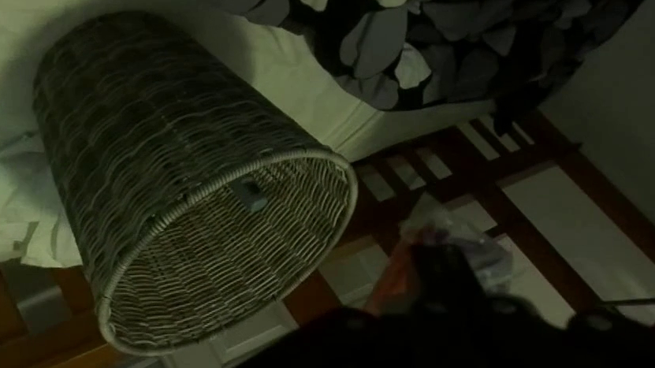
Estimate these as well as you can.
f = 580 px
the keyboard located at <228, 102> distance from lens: not visible
